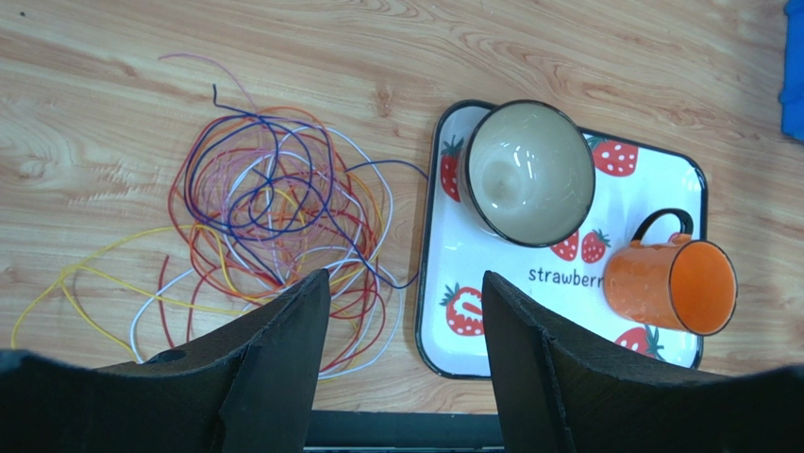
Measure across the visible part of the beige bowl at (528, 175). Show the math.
Actual span ~ 12.8 cm
Edge pixels: (490, 113), (570, 234)
Apparent span = sqrt((570 - 490)**2 + (234 - 113)**2) = 145 px
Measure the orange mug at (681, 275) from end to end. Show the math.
Actual span ~ 10.0 cm
Edge pixels: (641, 322), (711, 243)
Apparent span = sqrt((711 - 641)**2 + (322 - 243)**2) = 106 px
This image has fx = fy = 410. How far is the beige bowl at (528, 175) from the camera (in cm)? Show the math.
Depth = focal length * actual span / apparent span = 410 * 12.8 / 145 = 36.2 cm
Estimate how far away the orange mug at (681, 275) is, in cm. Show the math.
Depth = focal length * actual span / apparent span = 410 * 10.0 / 106 = 38.7 cm
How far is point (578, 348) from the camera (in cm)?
8.1
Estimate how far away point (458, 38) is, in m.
0.417
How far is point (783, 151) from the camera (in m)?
0.563
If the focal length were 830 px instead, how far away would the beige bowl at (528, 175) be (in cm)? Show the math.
Depth = focal length * actual span / apparent span = 830 * 12.8 / 145 = 73.3 cm
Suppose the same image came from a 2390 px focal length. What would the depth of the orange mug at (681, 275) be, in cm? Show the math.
Depth = focal length * actual span / apparent span = 2390 * 10.0 / 106 = 225.5 cm
